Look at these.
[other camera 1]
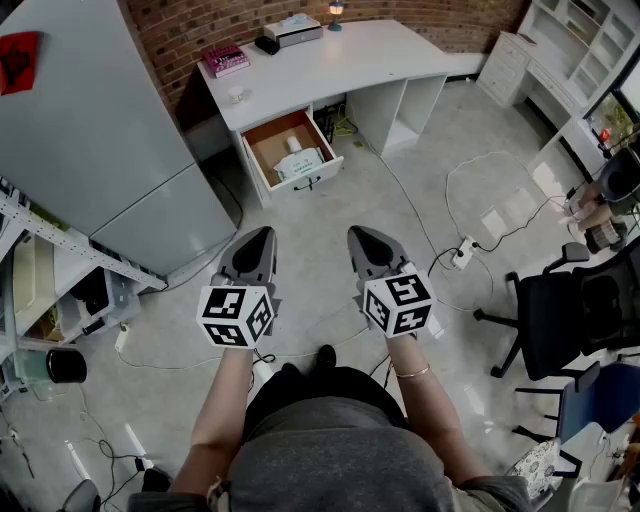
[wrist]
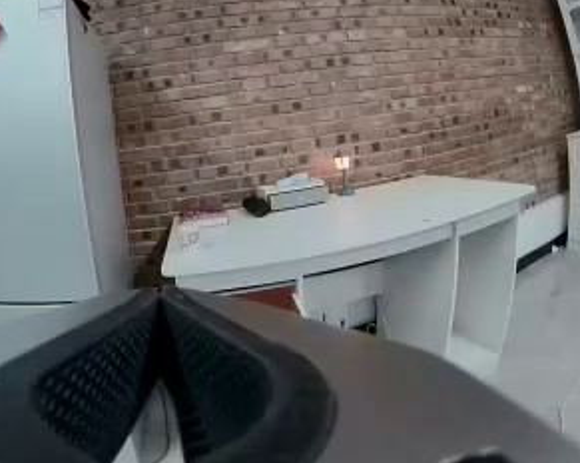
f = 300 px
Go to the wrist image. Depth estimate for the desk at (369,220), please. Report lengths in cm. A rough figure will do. About 98 centimetres.
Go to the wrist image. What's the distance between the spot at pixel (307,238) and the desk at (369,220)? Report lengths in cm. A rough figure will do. About 22 centimetres.
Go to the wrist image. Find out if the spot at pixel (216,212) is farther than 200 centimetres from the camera No.
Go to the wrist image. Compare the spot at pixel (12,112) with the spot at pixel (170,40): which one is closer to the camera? The spot at pixel (12,112).
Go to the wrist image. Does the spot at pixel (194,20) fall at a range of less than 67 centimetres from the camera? No.
